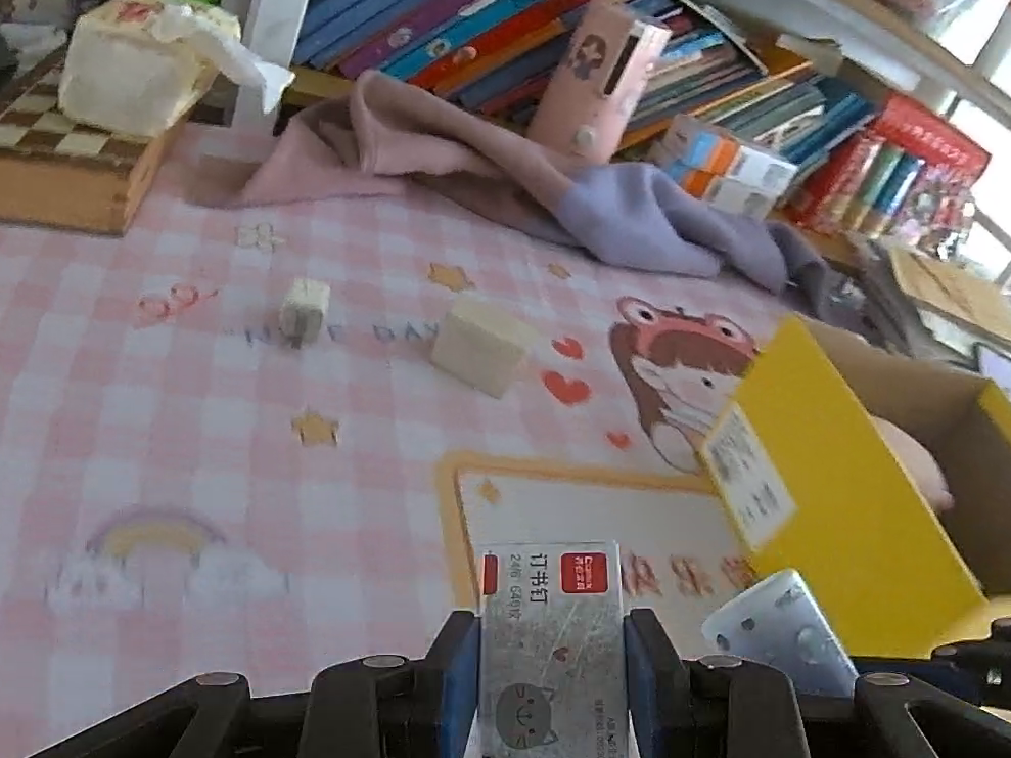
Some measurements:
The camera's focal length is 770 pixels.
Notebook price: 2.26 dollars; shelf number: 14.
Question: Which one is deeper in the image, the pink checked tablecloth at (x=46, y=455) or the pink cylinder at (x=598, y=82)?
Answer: pink cylinder

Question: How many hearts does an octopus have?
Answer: An octopus has three hearts.

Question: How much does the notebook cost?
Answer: The notebook costs 2.26 dollars.

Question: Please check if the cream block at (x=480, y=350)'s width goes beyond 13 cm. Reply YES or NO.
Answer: NO

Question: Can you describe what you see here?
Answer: My gripper holds a small box above a pink checked tablecloth with cartoon prints, with an open yellow box on the right and a row of books behind.

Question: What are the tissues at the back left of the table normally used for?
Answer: They are used for wiping hands, faces or small spills.

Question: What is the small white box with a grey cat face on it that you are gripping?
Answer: A box of staples.

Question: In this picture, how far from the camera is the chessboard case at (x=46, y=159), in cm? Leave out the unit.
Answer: 37.6

